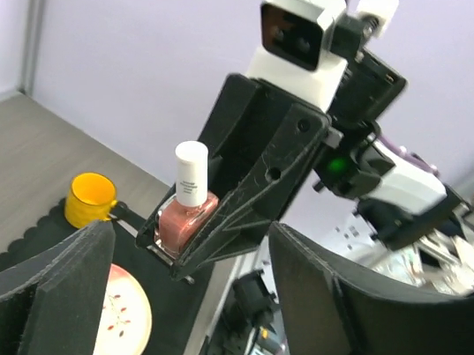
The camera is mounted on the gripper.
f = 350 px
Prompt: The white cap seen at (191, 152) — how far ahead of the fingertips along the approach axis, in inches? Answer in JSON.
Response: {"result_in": 1.4}

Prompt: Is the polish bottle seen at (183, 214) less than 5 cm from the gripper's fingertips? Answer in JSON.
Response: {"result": true}

